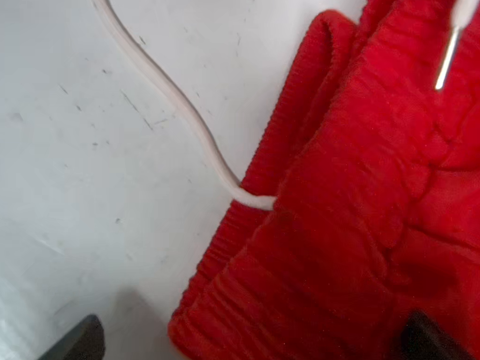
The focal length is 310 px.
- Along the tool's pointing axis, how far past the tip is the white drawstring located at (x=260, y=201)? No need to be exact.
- approximately 0.04 m
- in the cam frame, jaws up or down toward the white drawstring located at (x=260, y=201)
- up
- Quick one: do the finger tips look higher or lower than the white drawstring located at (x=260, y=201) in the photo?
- lower
